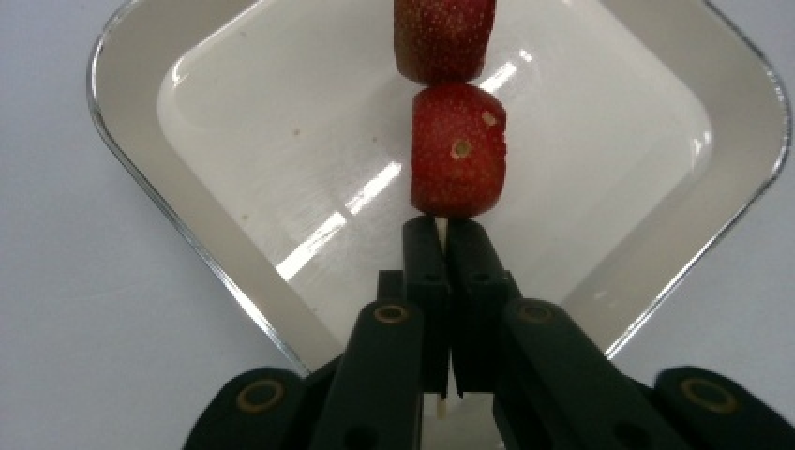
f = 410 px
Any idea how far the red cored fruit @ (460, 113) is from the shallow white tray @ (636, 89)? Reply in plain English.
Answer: They're about 0.081 m apart.
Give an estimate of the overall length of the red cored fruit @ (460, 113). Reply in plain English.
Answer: close to 0.028 m
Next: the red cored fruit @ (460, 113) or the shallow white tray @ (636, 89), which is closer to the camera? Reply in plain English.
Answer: The red cored fruit is nearer.
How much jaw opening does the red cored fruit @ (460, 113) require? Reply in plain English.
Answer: Around 0.019 m, I'd say.
